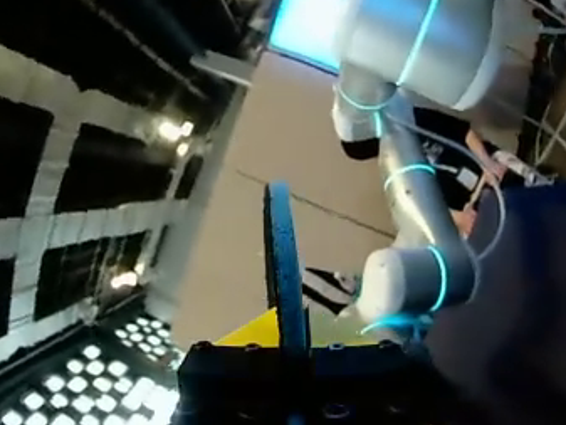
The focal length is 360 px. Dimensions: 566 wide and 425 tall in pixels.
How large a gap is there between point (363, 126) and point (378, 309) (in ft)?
1.16

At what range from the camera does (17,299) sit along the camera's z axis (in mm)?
4746

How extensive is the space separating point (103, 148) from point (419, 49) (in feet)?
20.69

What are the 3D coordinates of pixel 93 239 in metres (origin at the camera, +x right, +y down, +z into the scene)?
(-3.711, 0.611, 6.263)

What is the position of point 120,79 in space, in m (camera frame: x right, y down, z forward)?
(-2.813, -2.179, 5.300)

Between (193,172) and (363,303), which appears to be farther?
(193,172)

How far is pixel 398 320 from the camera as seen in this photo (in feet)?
1.59

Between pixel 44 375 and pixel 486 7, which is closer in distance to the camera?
pixel 486 7

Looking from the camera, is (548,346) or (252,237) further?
(252,237)

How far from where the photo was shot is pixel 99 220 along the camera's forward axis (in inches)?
247.25

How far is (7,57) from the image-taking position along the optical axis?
306.7 centimetres

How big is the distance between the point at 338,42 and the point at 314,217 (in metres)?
1.95

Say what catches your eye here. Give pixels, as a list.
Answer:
- insole (283, 281)

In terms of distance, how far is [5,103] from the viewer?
11.113 feet

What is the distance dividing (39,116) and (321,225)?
14.096 feet

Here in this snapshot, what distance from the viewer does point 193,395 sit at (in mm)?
82

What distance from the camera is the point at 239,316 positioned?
8.438 ft

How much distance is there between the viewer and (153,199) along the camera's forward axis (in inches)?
299.81
